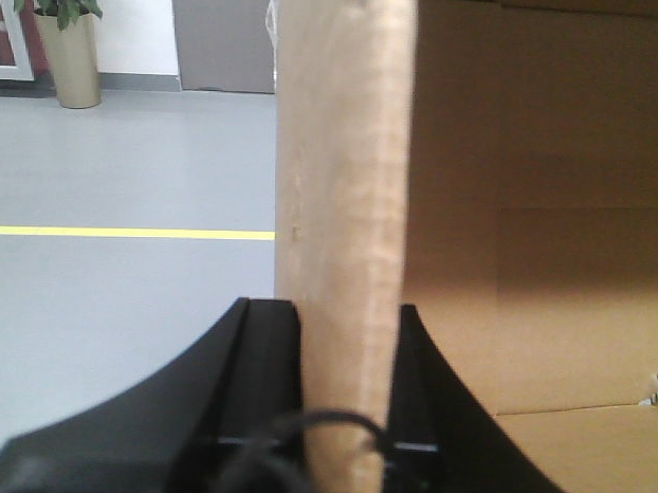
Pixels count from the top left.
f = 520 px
Input: Depth to the spot at 544,89, please.
Output: 331 millimeters
Input: Which is farther away in this picture, the spot at 385,89 or the spot at 607,52?
Output: The spot at 607,52
Input: The spot at 414,141 — depth?
Output: 315 millimeters
Input: Give me the range from the camera to the spot at 501,89.
Output: 324 millimeters
Input: Depth to the spot at 174,386, please.
Output: 77 millimeters
Input: What depth would a depth sensor at the camera report for the spot at 378,380?
Output: 74 millimeters
